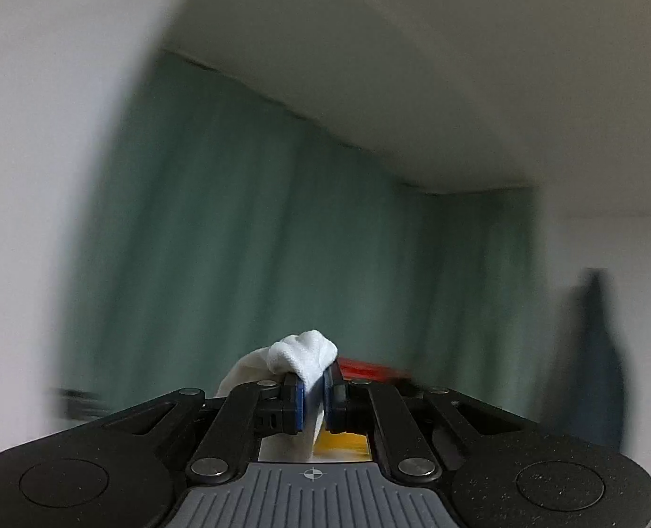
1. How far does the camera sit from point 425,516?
Approx. 5 cm.
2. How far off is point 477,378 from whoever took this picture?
Approx. 147 cm.
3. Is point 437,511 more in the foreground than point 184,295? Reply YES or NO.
YES.
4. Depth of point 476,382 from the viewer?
Approx. 147 cm.
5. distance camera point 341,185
Approx. 144 cm.
